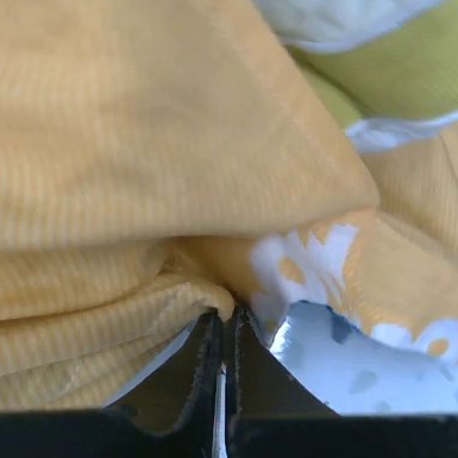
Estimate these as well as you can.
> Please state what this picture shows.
The picture shows a close view of dark gripper jaws at a fold of yellow-orange ribbed fabric.
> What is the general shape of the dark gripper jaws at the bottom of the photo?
Tapered, narrowing towards the tips
> Determine how far the end effector tips are from the spot at [428, 55].
around 9.3 cm
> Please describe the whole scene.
Yellow-orange ribbed fabric fills much of the view, with a white pattern on part of it, and dark gripper jaws meet a bunched fold near the bottom. Green and white material appears at the upper right. A pale blue surface with faint darker markings is visible at the lower right.
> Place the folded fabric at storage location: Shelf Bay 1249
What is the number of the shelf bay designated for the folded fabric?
Shelf Bay 1249
